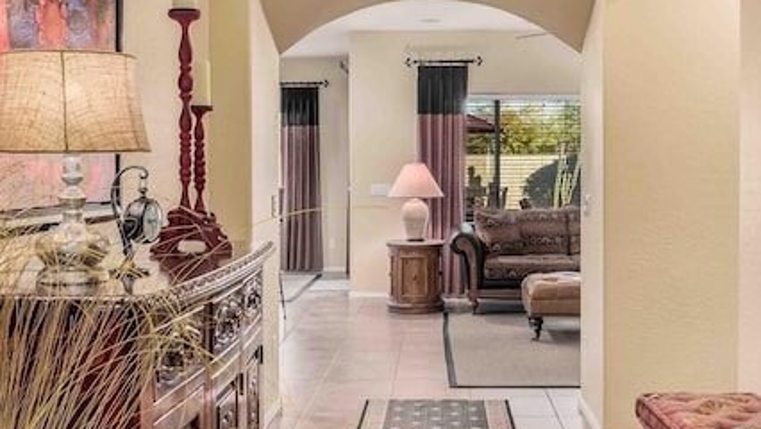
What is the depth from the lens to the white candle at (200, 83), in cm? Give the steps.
Opposite edges: (202, 59), (201, 106)
True span across the view ≈ 15.4 cm
Span in the image = sqrt((202 - 201)^2 + (106 - 59)^2) = 47 px
Focal length ≈ 870 px
Depth = focal length * true span / span in the image = 870 * 15.4 / 47 = 285.1 cm
